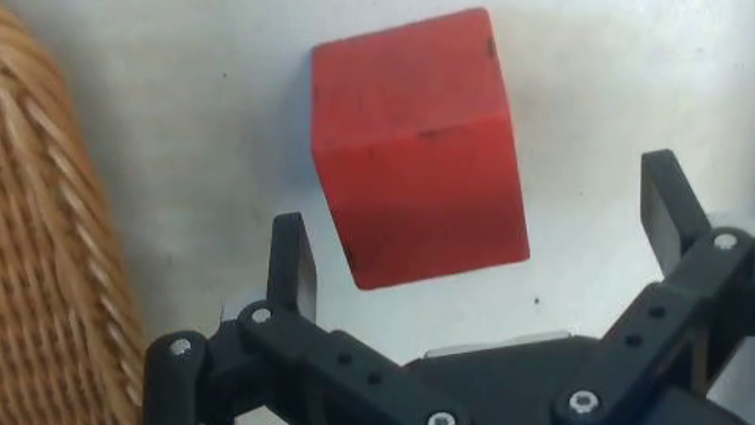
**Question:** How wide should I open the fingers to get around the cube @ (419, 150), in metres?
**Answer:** 0.049 m

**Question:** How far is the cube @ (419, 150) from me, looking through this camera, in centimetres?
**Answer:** 23.4 cm

